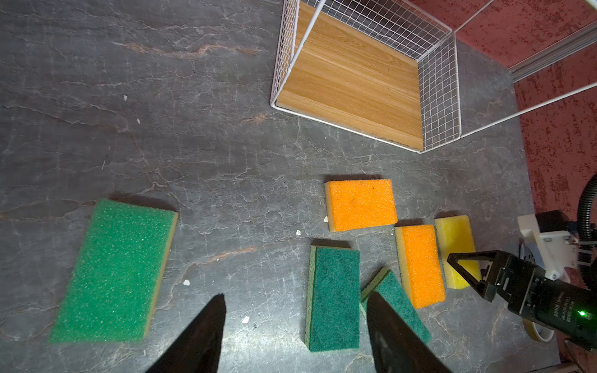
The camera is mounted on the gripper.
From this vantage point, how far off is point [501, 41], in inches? 22.6
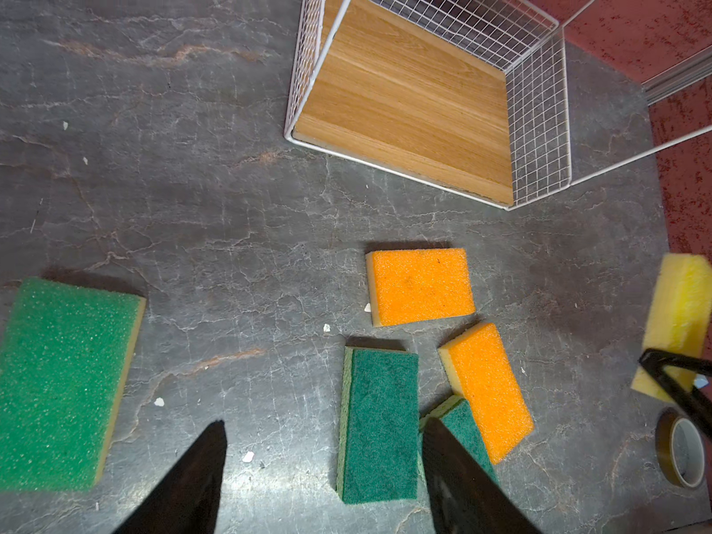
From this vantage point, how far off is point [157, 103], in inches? 9.5
